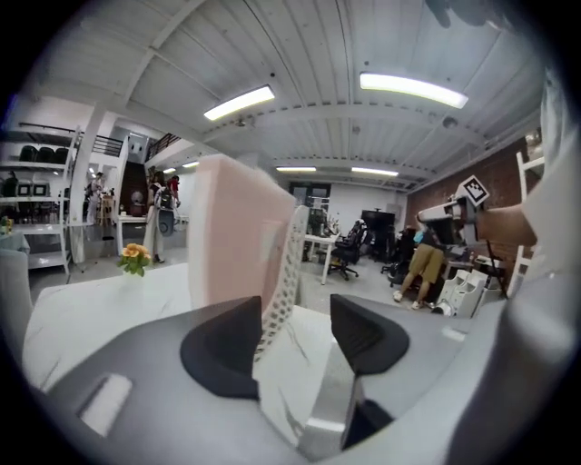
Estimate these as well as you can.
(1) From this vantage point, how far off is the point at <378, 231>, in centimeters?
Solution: Depth: 459.3 cm.
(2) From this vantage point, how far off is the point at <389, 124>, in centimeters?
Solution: Depth: 176.3 cm.
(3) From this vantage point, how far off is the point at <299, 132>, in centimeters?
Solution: Depth: 262.5 cm.
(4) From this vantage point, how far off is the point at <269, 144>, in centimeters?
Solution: Depth: 332.0 cm.
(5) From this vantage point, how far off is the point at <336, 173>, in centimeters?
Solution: Depth: 432.3 cm.
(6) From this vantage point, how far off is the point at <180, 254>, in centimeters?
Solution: Depth: 235.1 cm.
